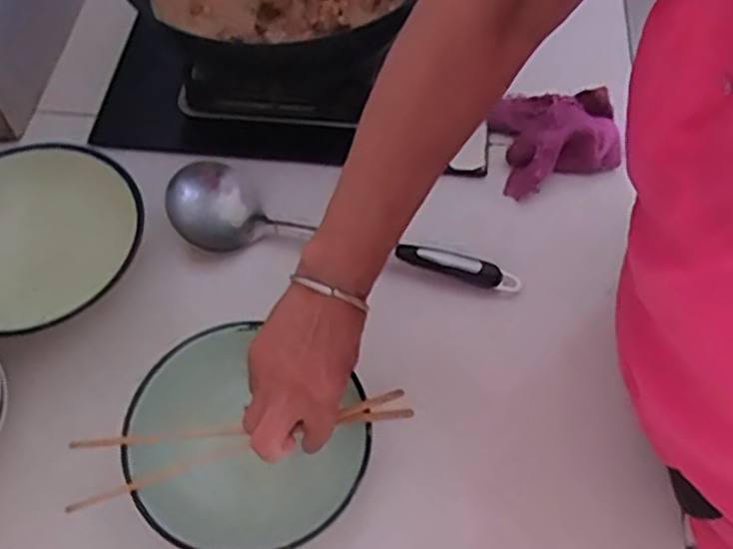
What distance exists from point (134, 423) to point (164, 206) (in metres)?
0.211

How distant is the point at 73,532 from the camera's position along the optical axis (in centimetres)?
58.3

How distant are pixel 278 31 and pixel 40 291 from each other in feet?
1.090

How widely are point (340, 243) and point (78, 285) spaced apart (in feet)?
1.088

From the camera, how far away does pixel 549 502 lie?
2.425ft

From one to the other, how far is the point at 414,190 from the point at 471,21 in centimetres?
10.8

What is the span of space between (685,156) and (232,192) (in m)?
0.463

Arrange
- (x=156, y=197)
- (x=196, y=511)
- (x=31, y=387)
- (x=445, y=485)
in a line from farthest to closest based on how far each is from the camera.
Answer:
(x=445, y=485) > (x=156, y=197) > (x=31, y=387) > (x=196, y=511)

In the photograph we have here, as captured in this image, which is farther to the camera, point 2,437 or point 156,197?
point 156,197

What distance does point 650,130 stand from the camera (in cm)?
34.1

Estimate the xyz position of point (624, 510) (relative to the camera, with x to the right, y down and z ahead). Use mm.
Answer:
(257, 236, 727)

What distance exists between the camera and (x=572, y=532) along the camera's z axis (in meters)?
0.725

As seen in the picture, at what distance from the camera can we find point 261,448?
0.491 meters

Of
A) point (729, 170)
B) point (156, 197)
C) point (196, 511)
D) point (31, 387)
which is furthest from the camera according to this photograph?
point (156, 197)

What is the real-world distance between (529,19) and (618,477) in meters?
0.508

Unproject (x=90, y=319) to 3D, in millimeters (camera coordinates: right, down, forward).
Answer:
(-226, 37, 595)

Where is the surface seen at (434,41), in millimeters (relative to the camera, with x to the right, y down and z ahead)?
(39, -133, 416)

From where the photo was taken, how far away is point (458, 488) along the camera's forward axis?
29.23 inches

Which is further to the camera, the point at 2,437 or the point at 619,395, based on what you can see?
the point at 619,395

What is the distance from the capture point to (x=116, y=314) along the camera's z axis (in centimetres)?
60.8

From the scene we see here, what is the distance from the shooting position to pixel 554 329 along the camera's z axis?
0.784 metres

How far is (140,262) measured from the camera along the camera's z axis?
62.5 centimetres

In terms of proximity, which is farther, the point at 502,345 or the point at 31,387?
the point at 502,345
